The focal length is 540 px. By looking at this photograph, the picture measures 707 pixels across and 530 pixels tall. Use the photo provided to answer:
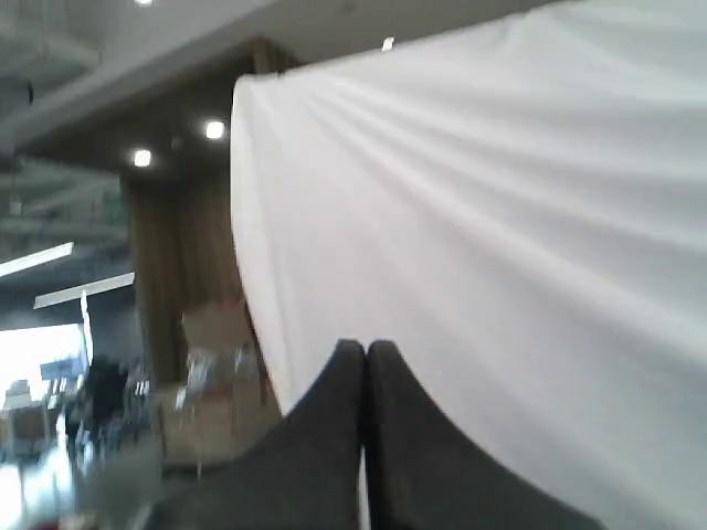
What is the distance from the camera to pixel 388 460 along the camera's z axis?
0.237 ft

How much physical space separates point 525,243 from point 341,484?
326 millimetres

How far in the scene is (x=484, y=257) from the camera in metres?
0.38

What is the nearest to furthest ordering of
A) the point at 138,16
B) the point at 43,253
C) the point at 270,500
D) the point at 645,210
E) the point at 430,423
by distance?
the point at 270,500 → the point at 430,423 → the point at 645,210 → the point at 138,16 → the point at 43,253

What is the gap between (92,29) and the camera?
301.9 centimetres

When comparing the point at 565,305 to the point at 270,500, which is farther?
the point at 565,305

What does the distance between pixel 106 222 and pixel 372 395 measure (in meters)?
5.00

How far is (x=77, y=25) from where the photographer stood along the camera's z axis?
120.61 inches

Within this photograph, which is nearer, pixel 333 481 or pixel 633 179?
pixel 333 481

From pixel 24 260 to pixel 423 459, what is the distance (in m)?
5.31

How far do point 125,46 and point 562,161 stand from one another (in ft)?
9.94

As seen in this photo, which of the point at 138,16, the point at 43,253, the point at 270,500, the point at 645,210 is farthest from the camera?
the point at 43,253

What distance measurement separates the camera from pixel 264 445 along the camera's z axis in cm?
7.4

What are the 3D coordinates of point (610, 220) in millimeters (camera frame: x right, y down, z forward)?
(162, -14, 345)

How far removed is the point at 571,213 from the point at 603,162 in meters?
0.04

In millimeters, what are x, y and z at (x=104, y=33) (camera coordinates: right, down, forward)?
(-1341, -1129, 2976)

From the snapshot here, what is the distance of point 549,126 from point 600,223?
0.08m

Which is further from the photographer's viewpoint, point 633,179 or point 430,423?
point 633,179

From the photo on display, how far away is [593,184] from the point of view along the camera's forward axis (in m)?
0.35

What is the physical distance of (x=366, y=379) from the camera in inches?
3.89

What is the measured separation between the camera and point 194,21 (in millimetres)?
2690

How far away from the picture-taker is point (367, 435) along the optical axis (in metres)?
0.10

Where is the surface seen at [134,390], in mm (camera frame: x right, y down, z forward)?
(-1759, 1198, 4429)
